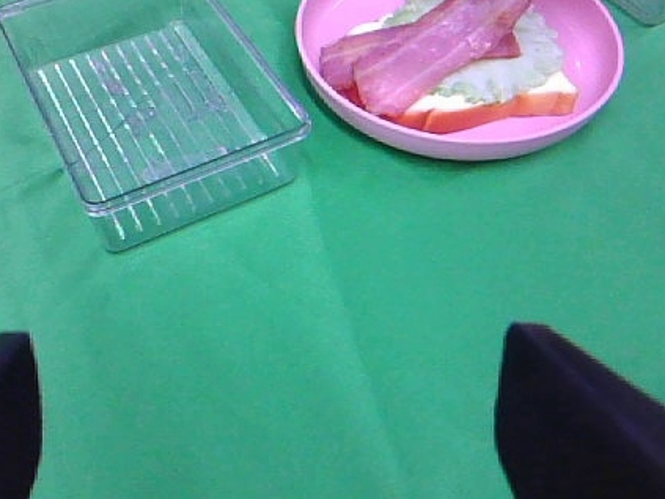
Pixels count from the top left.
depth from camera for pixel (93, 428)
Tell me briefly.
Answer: Somewhere near 37 cm.
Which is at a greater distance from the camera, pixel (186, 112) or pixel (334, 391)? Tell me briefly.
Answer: Pixel (186, 112) is the farther one.
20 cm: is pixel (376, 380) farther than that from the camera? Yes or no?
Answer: Yes
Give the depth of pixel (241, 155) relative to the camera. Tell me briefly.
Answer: The camera is 41 cm from pixel (241, 155).
